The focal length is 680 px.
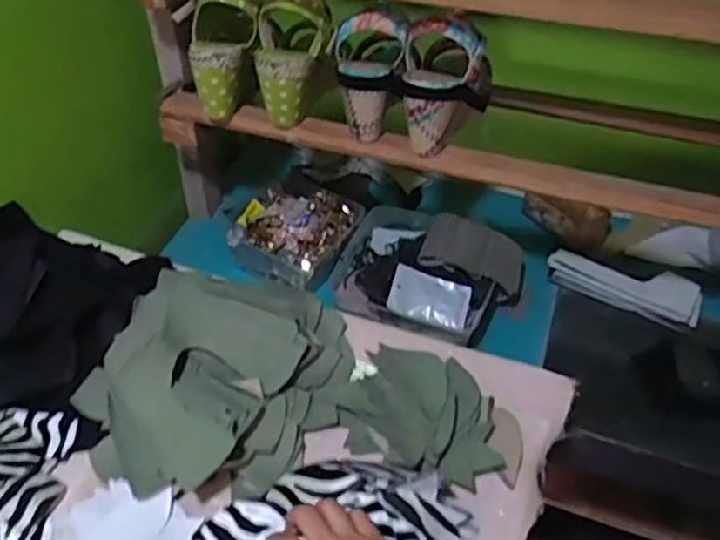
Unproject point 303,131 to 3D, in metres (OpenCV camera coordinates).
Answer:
(-0.068, -0.165, 0.813)

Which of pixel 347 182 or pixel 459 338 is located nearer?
pixel 459 338

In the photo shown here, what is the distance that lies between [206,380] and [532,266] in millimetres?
525

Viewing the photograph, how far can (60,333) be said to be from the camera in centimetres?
67.0

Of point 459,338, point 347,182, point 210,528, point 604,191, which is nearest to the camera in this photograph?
point 210,528

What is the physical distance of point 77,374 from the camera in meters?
0.648

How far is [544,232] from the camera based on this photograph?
107.3 cm

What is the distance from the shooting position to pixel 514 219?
110.4 cm

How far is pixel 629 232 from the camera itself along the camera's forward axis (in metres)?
1.018

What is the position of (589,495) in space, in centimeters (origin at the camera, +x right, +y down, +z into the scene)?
(37.5, 36.8, 114.9)

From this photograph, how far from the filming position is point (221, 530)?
0.573m

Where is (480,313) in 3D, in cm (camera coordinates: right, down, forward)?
(14.8, 5.5, 86.1)

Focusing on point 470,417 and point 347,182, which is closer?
point 470,417

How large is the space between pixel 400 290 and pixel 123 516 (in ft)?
1.403

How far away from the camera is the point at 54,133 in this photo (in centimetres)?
81.2

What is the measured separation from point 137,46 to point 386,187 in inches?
17.59

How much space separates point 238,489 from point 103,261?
0.308 metres

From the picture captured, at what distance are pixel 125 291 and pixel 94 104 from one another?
0.299 meters

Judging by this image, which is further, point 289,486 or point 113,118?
point 113,118

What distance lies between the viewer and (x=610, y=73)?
0.957m

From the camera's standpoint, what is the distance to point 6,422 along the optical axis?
0.619 m

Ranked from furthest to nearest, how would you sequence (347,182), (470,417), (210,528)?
1. (347,182)
2. (470,417)
3. (210,528)

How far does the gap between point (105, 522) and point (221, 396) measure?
0.142 metres
